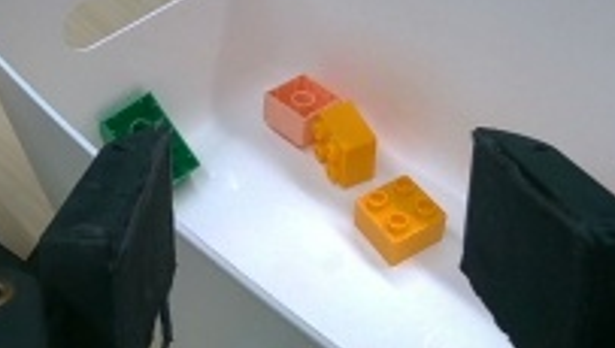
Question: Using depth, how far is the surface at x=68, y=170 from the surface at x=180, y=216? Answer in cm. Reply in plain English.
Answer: Looks like 13.2 centimeters.

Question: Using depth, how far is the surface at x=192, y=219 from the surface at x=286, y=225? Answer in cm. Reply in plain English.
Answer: Looks like 4.9 centimeters.

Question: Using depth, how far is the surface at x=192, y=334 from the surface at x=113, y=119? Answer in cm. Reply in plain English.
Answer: Looks like 14.1 centimeters.

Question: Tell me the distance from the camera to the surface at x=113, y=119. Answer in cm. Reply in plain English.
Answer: The camera is 32.4 centimeters from the surface at x=113, y=119.

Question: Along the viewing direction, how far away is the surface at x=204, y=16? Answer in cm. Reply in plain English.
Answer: Around 34.2 centimeters.

